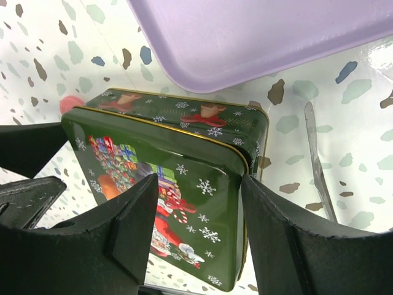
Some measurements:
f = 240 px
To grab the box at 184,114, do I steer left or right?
left
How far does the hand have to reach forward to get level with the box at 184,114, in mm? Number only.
61
